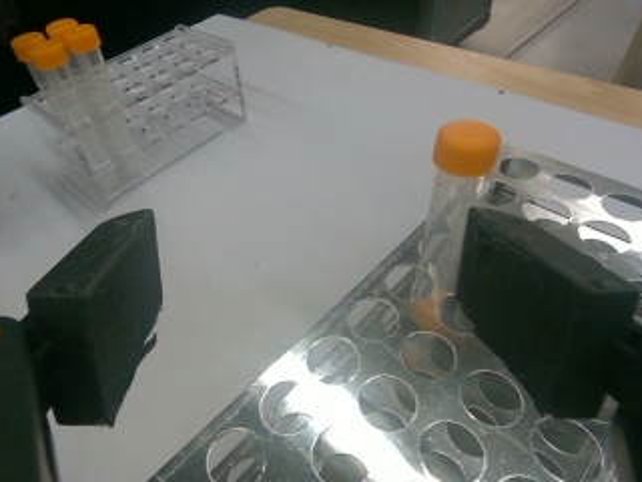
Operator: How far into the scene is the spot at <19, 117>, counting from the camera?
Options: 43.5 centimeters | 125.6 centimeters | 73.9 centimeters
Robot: 43.5 centimeters
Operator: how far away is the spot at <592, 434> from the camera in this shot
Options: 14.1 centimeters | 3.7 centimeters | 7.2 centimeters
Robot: 14.1 centimeters
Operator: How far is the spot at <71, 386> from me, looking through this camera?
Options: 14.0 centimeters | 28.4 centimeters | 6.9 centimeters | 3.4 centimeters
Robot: 6.9 centimeters
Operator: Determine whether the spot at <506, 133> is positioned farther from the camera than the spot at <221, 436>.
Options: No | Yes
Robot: Yes
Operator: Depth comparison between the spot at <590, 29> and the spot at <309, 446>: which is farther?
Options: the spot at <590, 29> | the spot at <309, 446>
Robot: the spot at <590, 29>
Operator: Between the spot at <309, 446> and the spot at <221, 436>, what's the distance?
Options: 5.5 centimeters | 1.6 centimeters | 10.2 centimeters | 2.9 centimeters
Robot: 2.9 centimeters
